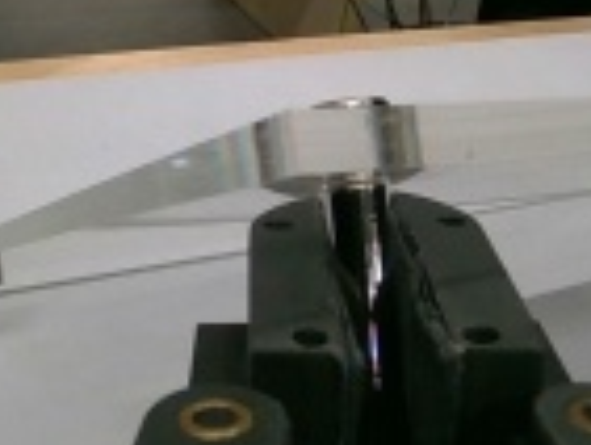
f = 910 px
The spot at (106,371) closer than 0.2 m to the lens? no
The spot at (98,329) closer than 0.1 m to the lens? no
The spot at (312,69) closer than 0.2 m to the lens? no
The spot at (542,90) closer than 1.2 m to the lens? yes
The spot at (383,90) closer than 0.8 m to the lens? yes
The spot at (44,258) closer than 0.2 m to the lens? no
